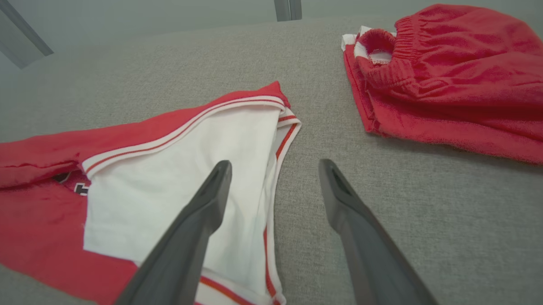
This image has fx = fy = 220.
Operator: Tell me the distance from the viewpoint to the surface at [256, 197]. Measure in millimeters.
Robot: It's roughly 135mm from the lens.
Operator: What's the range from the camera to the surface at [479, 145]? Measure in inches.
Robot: 5.3in, roughly.
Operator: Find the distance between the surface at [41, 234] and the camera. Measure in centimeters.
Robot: Roughly 15.6cm.
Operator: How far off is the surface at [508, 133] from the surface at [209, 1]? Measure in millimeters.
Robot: Looks like 694mm.
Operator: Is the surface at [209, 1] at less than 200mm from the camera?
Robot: No
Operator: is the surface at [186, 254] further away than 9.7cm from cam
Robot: No
